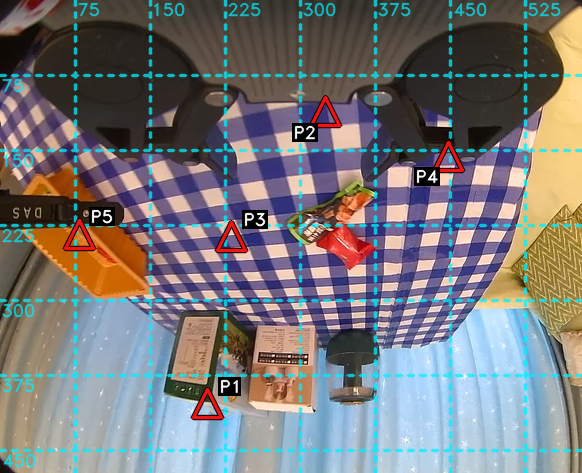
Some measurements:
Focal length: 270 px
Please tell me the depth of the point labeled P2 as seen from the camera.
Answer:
23.7 cm
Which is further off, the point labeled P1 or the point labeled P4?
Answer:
the point labeled P1
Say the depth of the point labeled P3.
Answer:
38.0 cm
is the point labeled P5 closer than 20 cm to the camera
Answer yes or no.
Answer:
no
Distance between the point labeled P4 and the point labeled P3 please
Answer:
30.1 cm
